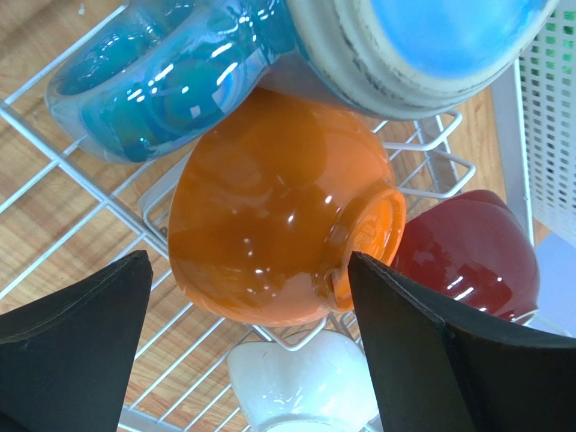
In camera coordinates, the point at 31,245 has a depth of 19.4 centimetres.
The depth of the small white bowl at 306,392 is 20.9 centimetres.
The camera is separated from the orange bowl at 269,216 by 13.3 centimetres.
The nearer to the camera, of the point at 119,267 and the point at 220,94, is the point at 220,94.
